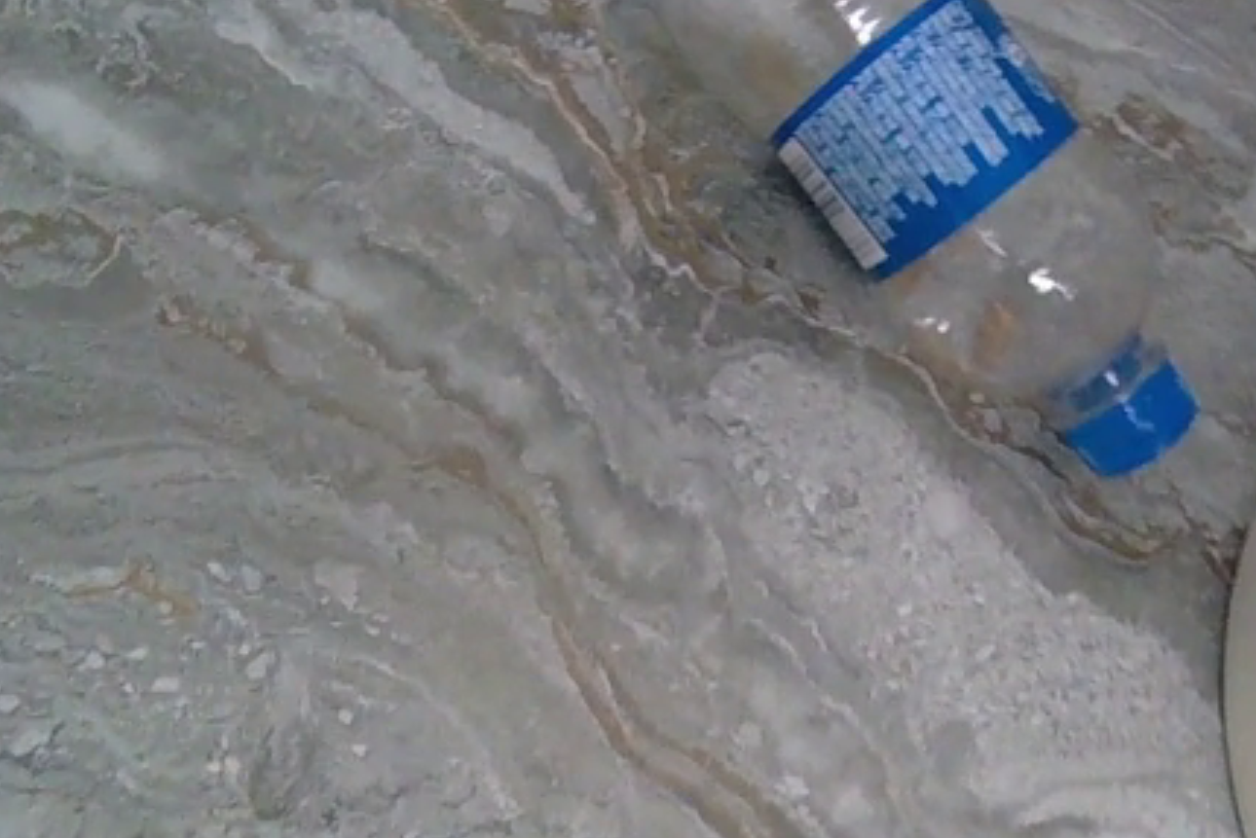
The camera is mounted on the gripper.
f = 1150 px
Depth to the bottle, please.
About 0.240 m.
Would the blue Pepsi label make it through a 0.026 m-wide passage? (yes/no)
No
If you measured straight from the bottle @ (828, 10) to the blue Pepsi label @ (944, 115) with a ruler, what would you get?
It's about 0.034 m.
